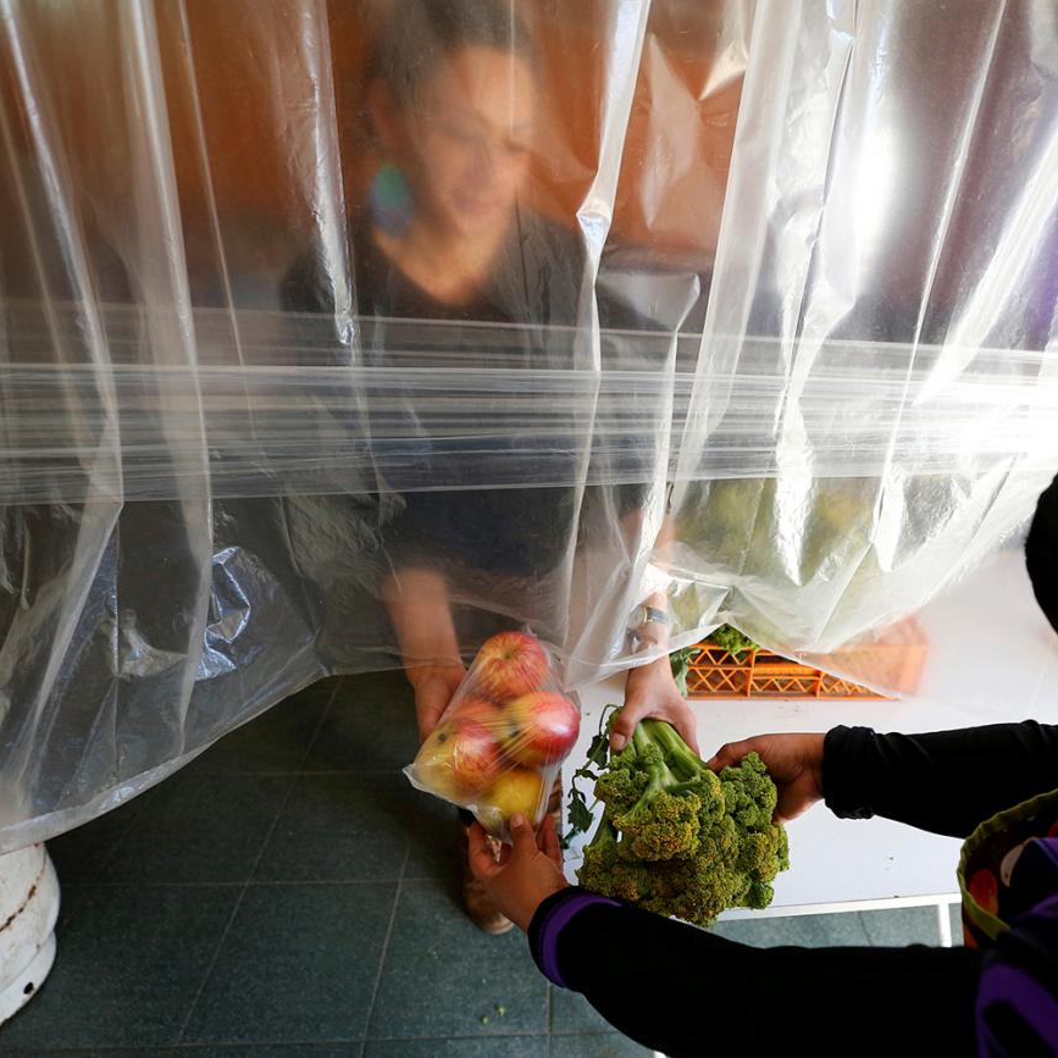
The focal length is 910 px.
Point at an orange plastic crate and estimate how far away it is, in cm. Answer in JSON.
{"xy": [806, 677], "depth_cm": 130.6}
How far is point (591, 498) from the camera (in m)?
0.853
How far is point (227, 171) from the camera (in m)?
0.667
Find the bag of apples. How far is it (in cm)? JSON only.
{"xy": [499, 736], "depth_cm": 93.9}
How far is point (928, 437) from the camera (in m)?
0.919
